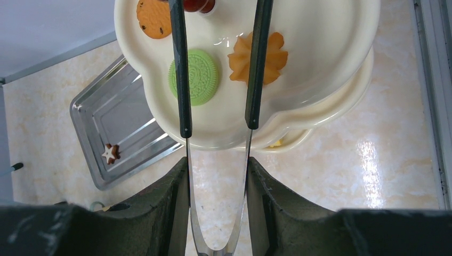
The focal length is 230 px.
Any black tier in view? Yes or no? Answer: No
need to line the fingers up with the orange flower cookie at <275, 60>, which way, left or right? Reply in plain English. Answer: The lateral correction needed for the orange flower cookie at <275, 60> is to the right.
Give the pixel coordinates of the top tier. Answer: <320, 43>
